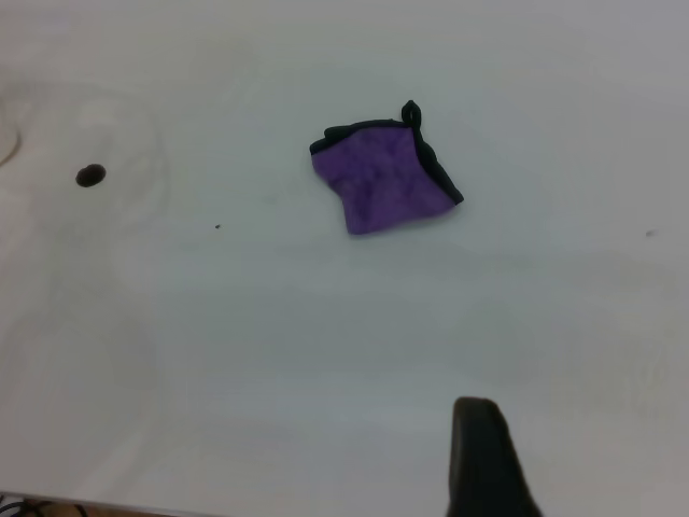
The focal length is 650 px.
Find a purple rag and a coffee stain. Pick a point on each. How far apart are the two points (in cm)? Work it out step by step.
Purple rag: pixel (384, 183), depth ≈ 59.2 cm
Coffee stain: pixel (89, 173), depth ≈ 63.8 cm
Difference in the image plane ≈ 28.3 cm
Depth difference = 63.8 - 59.2 = 4.6 cm
Straight-line distance = √(difference in the image plane² + depth difference²) = √(28.3² + 4.6²) = 28.7 cm
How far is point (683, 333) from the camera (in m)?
0.500
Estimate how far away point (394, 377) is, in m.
0.500
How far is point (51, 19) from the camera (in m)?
0.772
